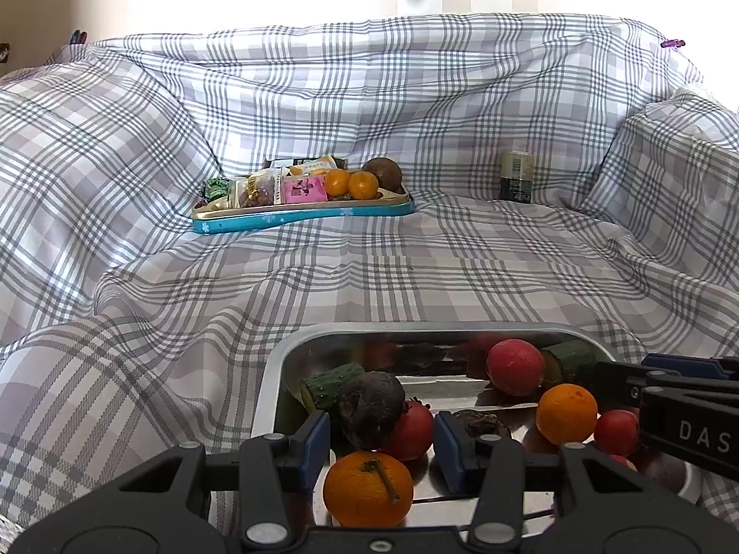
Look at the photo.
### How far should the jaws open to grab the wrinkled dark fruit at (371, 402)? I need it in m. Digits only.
0.032

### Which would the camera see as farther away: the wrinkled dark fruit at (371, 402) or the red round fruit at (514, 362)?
red round fruit

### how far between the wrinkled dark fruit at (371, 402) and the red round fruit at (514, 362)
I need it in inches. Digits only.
4.7

